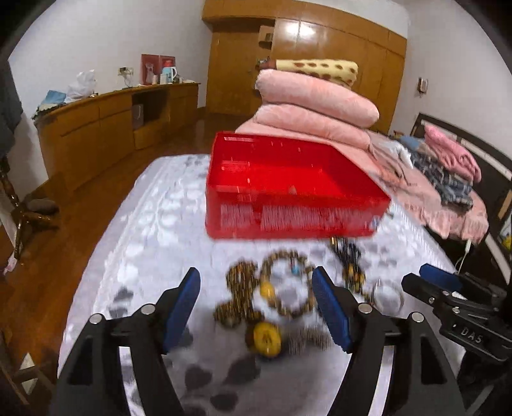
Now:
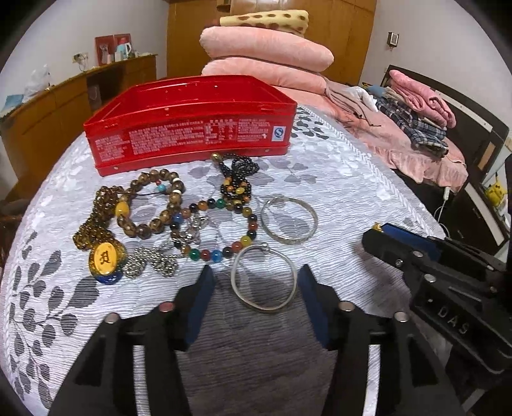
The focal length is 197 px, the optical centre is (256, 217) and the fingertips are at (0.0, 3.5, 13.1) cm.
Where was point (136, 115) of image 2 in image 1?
[271, 195]
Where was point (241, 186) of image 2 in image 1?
[360, 274]
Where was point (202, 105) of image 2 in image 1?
[329, 198]
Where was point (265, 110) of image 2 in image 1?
[370, 203]
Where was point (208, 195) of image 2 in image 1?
[333, 277]
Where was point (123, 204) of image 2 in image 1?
[268, 284]
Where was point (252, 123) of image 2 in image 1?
[360, 214]
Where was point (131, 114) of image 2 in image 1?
[267, 193]
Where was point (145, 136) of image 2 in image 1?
[277, 215]
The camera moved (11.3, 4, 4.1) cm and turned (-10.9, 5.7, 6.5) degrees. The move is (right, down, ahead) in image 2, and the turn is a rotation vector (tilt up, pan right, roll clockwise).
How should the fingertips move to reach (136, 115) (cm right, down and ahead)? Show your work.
In image 1: (271, 195)
Lens distortion: too large to triangulate
Estimated depth ~ 14.6 cm
Right of the camera ~ -11.6 cm
Down from the camera ~ -10.0 cm
From the fingertips = (right, down, depth) - fingertips = (-11.6, -10.0, 14.6) - (0.0, 3.5, 13.1) = (-11.6, -13.5, 1.5) cm
Would the fingertips close on that exact spot? no
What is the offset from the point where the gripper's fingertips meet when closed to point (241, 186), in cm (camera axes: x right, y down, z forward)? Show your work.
In image 1: (360, 274)
Lens distortion: too large to triangulate
Estimated depth ~ 16.8 cm
Right of the camera = (x - centre x) * depth / focal length = (241 - 256) * 16.8 / 197 = -1.3 cm
Down from the camera = (y - centre y) * depth / focal length = (186 - 217) * 16.8 / 197 = -2.6 cm
From the fingertips = (right, down, depth) - fingertips = (-1.3, -2.6, 16.8) - (0.0, 3.5, 13.1) = (-1.3, -6.1, 3.7) cm
Would the fingertips close on that exact spot? no
